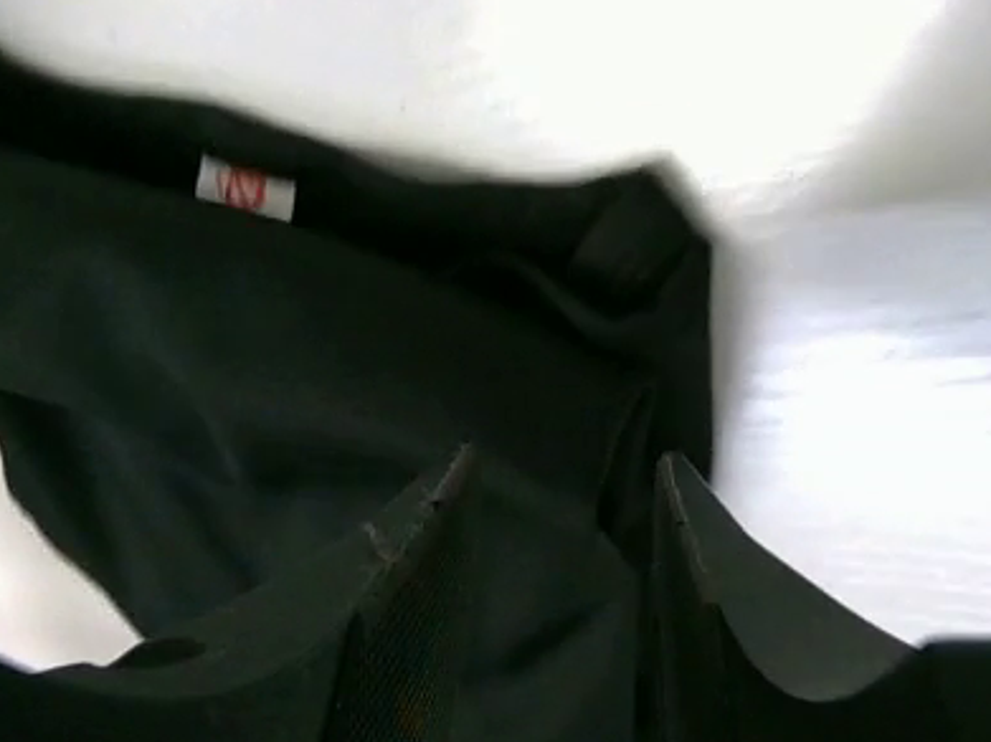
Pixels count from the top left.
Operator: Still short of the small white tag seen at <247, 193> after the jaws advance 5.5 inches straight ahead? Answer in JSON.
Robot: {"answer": false}
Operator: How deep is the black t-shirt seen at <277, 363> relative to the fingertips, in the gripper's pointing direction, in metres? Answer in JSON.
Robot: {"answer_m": 0.042}
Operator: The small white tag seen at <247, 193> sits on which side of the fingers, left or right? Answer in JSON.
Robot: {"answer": "left"}
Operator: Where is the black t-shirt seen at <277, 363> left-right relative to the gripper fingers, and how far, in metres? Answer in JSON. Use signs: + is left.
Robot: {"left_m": 0.059}
